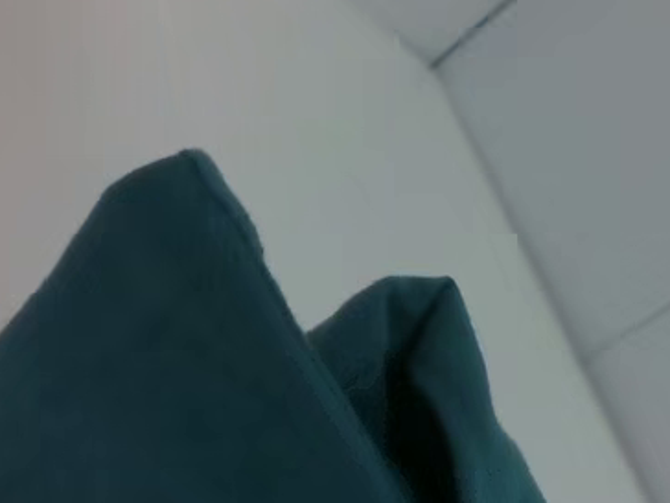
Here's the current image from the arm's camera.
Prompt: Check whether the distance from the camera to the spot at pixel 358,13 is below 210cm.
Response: yes

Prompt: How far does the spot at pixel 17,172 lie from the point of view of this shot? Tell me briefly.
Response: Looks like 49.9cm.

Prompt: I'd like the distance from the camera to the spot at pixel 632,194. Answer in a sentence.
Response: It's 102.4cm away.

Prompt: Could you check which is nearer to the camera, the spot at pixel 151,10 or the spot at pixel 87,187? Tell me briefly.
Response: The spot at pixel 87,187, I think.

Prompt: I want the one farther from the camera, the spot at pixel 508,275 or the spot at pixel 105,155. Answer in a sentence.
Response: It's the spot at pixel 508,275.

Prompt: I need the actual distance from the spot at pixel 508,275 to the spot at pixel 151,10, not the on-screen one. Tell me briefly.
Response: Roughly 41.2cm.

